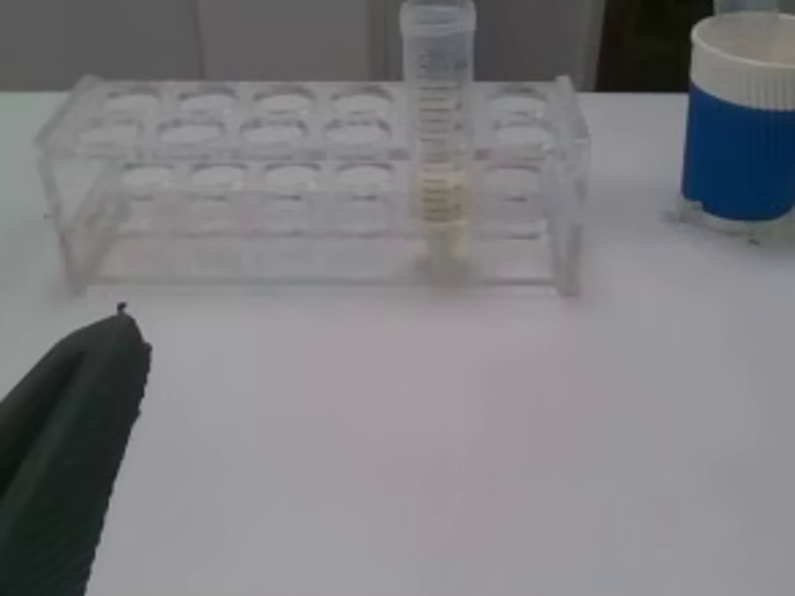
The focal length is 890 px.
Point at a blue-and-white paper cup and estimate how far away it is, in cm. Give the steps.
Location: (780, 112)
Endpoints: (765, 221), (779, 14)
Apparent span = √((779 − 765)² + (221 − 14)²) = 207 px
True span ≈ 10.1 cm
Depth = focal length × true span ÷ apparent span = 890 × 10.1 ÷ 207 = 43.4 cm
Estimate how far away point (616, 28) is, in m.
2.673
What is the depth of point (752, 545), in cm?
29.7
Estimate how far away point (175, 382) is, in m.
0.365
